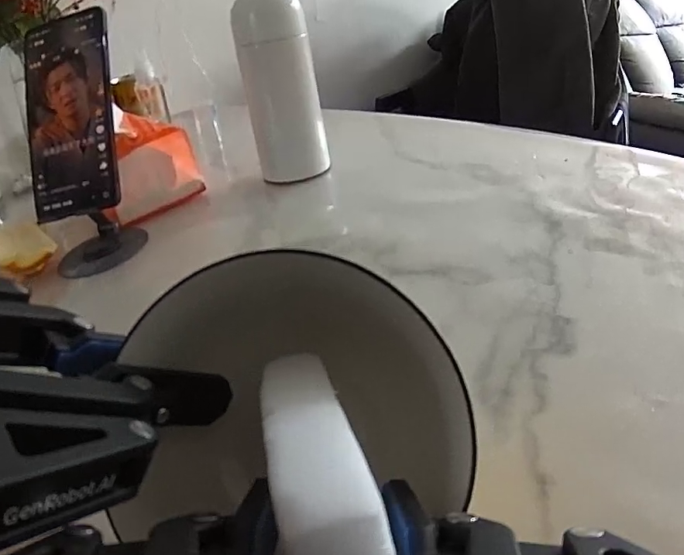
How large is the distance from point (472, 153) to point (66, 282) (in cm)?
38.0

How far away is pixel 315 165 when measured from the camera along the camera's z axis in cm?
52.7

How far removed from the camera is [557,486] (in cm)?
20.3

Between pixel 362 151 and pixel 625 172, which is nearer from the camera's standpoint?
pixel 625 172

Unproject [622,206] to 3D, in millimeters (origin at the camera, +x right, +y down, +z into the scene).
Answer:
(210, -59, 399)

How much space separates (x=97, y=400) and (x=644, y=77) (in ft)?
7.174

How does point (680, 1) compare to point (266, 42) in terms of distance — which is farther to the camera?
point (680, 1)

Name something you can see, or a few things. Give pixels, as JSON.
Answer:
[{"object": "sponge", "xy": [324, 478]}]

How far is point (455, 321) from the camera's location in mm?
306

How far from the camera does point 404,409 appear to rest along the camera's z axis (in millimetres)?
139

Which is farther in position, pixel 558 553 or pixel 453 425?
pixel 453 425

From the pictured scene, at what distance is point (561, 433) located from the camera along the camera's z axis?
0.226 metres

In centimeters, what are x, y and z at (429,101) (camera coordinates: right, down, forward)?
(18.5, -37.8, 118.7)

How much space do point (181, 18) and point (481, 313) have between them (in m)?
0.803

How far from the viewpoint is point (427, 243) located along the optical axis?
0.388m

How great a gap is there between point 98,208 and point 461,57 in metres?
0.960

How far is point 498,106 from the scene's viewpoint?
103.1 centimetres

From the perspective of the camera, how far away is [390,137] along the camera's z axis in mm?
610
